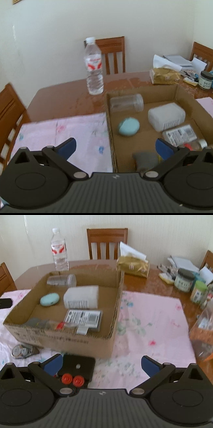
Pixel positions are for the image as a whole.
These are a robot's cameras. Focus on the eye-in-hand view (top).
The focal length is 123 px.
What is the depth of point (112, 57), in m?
1.13
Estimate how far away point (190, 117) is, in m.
0.32
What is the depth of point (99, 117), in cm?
37.0
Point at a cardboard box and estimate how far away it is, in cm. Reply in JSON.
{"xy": [182, 95], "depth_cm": 35.3}
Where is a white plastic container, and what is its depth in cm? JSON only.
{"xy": [166, 117], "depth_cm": 27.8}
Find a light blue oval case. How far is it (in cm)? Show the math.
Pixel: (128, 126)
Endpoints: (118, 124), (139, 128)
Span in pixels = √((139 - 118)² + (128 - 124)²) = 21 px
Real span ≈ 5.1 cm
Distance = focal length · real span / span in pixels = 123 · 5.1 / 21 = 29.9 cm
